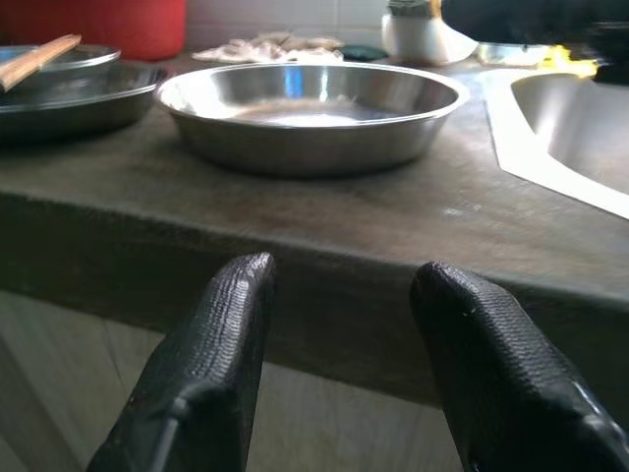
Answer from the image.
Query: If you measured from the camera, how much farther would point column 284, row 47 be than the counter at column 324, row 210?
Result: 455 mm
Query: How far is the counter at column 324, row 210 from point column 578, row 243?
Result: 105 mm
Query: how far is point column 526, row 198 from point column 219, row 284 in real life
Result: 171 mm
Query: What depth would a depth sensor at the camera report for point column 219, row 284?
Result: 76 mm
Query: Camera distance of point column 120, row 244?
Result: 189 mm
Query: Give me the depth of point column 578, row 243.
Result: 162 mm
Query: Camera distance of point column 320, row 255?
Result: 157 mm
